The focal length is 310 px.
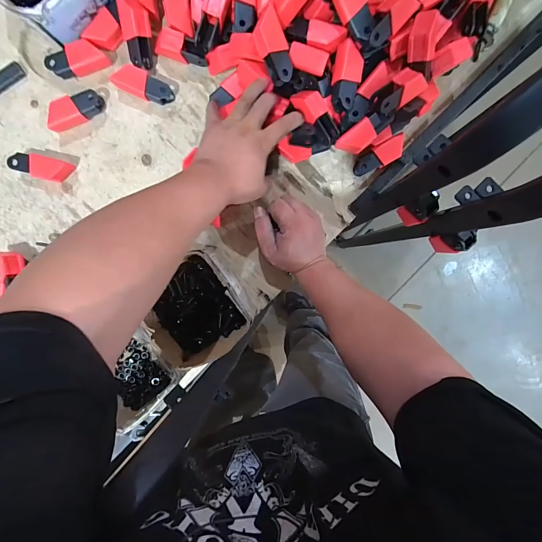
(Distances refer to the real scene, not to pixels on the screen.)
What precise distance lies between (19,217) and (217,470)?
49.0cm

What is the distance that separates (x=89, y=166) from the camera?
1.630 feet

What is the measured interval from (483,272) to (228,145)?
146.2 centimetres

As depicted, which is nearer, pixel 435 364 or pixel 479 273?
pixel 435 364

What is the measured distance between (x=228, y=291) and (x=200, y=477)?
0.724ft

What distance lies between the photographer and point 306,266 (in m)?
0.460

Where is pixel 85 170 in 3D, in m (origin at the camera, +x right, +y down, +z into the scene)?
(-0.296, -0.160, 0.497)

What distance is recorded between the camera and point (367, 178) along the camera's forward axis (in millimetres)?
513

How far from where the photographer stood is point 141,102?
19.31 inches

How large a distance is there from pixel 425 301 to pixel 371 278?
24.8cm

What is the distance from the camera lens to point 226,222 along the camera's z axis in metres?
0.509

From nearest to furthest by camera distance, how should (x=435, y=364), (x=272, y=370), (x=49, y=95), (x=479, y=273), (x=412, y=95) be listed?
(x=435, y=364) < (x=412, y=95) < (x=49, y=95) < (x=272, y=370) < (x=479, y=273)

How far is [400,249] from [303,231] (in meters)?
1.020

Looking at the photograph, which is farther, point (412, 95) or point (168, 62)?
point (168, 62)

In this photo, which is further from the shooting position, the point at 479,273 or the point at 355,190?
the point at 479,273

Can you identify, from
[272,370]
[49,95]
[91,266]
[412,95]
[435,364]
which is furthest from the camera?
[272,370]

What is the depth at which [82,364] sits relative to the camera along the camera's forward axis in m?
0.210

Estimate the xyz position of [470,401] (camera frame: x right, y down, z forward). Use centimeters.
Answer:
(18.3, 11.9, 28.5)

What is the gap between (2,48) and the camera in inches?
18.63

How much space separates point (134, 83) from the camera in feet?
1.514

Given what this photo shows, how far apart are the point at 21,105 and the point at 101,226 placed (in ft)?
1.308

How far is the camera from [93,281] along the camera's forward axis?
229mm

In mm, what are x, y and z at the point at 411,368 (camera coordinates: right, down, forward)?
(147, 102, 325)
